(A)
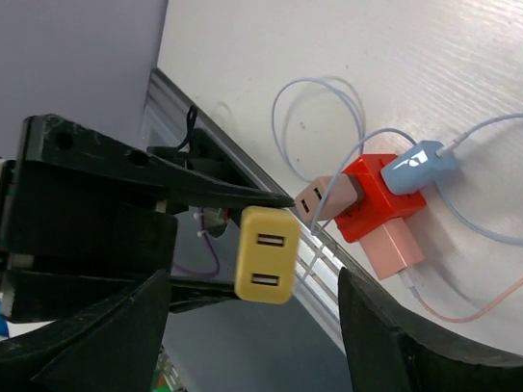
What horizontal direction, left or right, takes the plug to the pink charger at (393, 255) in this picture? right
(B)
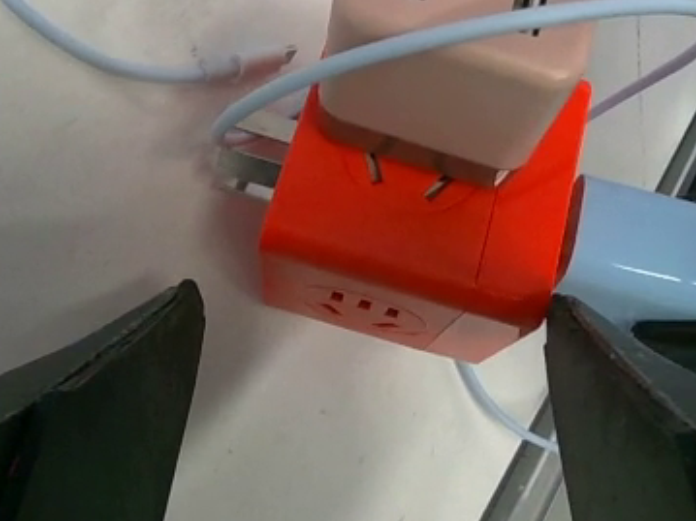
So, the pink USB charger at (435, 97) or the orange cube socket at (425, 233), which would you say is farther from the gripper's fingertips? pink USB charger
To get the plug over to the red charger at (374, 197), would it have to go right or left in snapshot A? right
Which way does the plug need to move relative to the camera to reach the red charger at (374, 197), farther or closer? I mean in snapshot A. farther
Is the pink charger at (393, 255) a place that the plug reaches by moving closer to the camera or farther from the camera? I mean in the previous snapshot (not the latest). farther
